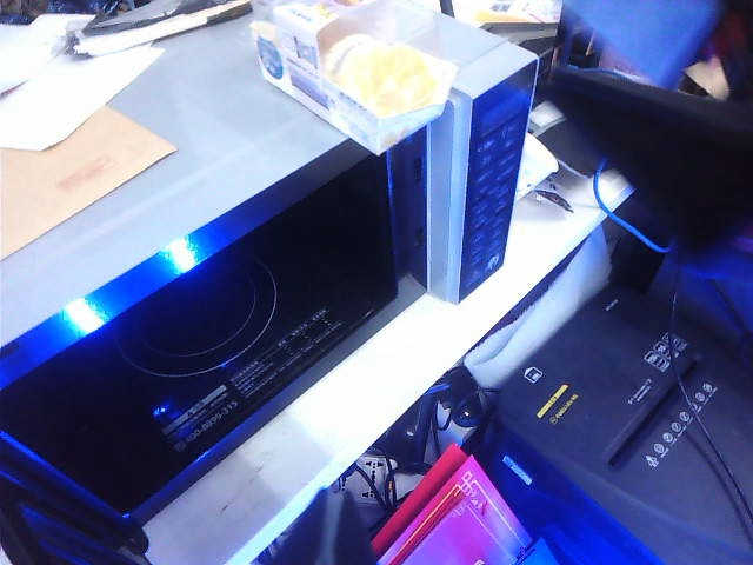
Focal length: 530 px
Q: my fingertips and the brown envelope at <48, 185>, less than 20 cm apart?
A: No.
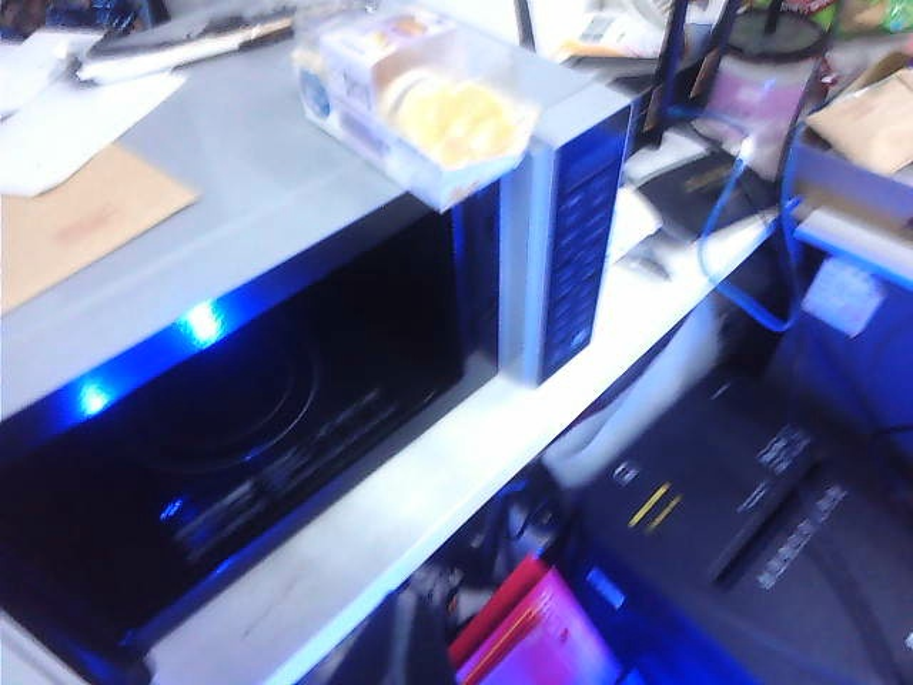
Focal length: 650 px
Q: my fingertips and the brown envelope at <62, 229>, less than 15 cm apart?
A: No.
